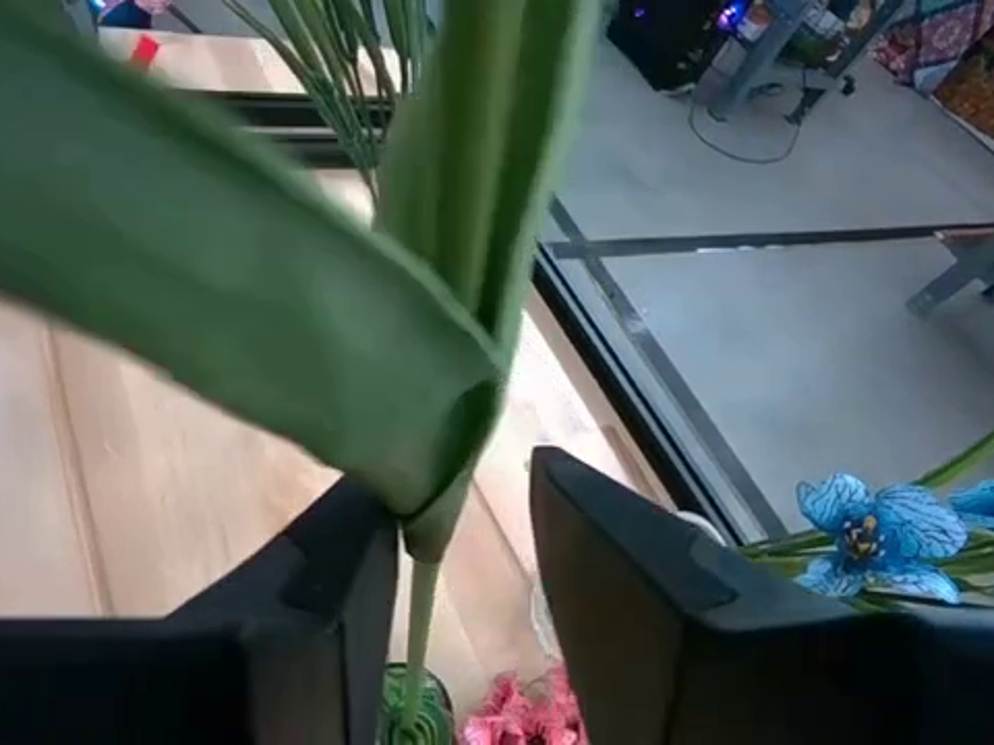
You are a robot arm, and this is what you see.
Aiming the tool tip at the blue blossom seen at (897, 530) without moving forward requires 0.089 metres right and 0.025 metres down.
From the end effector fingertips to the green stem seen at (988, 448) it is 0.200 metres.
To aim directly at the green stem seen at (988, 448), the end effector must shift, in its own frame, down.
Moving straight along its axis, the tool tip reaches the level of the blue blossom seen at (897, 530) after 0.022 metres.
